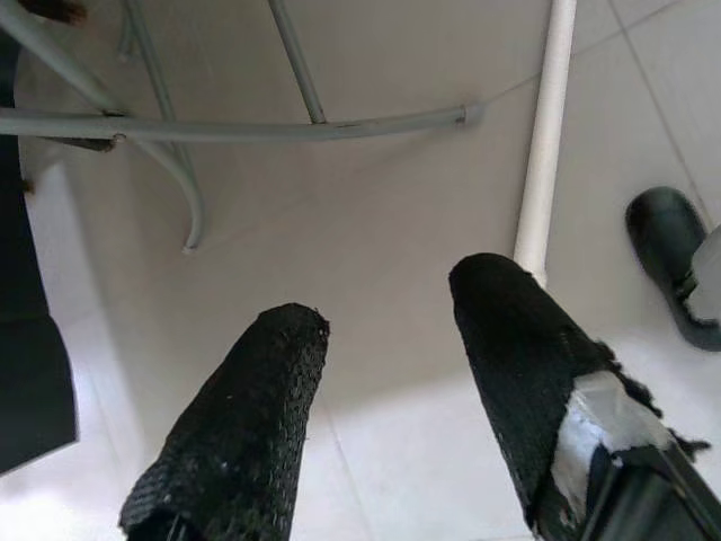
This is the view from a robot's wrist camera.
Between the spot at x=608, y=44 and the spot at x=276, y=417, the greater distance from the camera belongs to the spot at x=608, y=44.
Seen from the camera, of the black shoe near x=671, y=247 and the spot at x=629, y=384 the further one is the black shoe near x=671, y=247.
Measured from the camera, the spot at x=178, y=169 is 63.7 cm away.
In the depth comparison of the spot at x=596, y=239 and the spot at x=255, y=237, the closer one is the spot at x=596, y=239.
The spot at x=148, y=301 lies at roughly 95.8 cm from the camera.
